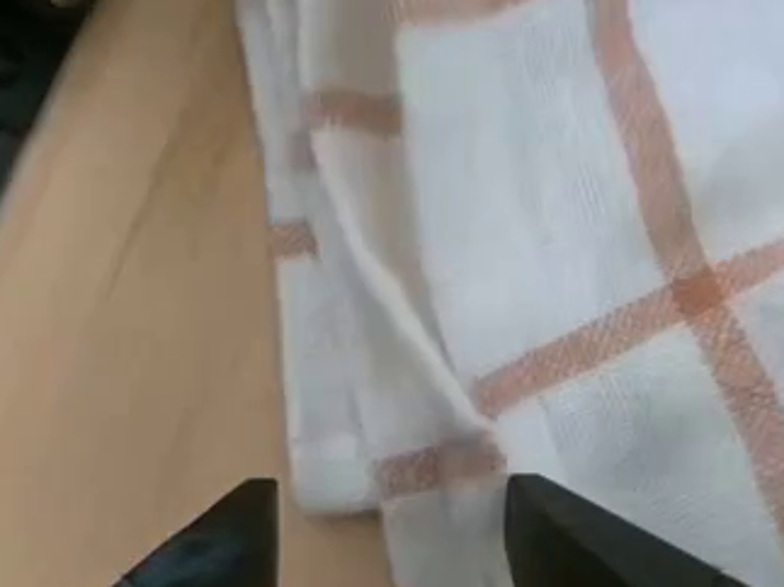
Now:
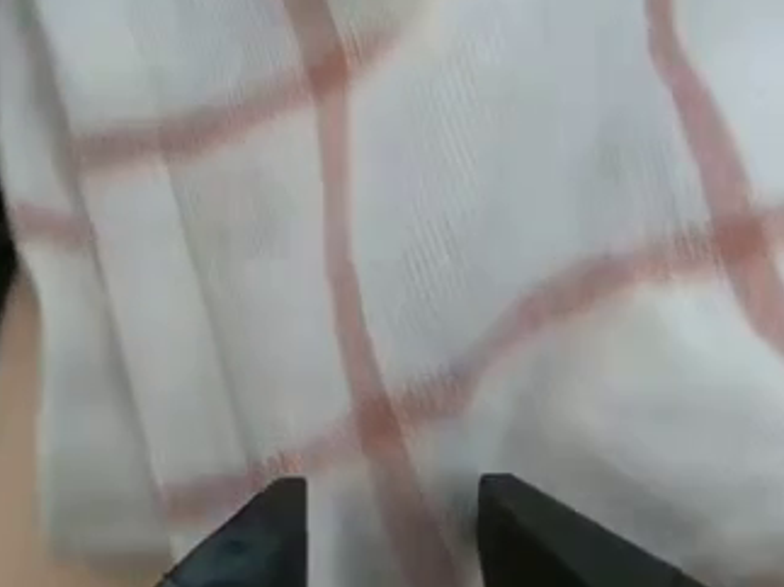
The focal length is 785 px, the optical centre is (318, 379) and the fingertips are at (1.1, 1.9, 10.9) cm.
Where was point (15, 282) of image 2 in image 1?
[74, 55]
